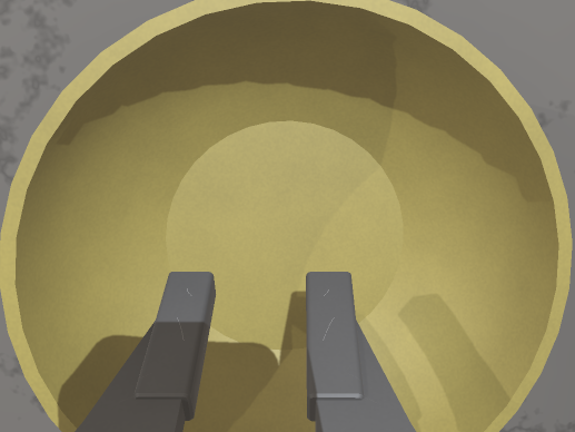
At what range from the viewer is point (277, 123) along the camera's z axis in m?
0.140

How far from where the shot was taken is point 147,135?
0.129 m

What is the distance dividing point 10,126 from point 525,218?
0.415 feet

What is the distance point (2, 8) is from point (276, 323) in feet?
0.344

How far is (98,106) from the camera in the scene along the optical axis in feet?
0.367

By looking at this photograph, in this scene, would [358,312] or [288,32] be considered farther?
[358,312]

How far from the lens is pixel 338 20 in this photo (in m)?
0.110

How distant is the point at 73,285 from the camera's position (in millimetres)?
128

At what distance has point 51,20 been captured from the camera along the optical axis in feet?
0.439

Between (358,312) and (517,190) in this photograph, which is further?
(358,312)

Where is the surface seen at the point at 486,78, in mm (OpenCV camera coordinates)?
(39, -27, 108)

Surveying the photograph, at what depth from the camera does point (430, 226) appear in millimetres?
145

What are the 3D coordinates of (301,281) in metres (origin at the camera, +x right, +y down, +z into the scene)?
(0.004, 0.018, 0.151)

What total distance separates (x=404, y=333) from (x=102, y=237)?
0.269ft

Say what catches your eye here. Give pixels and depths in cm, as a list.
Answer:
- bowl [279,192]: 14.4 cm

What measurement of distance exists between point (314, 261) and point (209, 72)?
0.057 meters

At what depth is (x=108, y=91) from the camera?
11.0cm
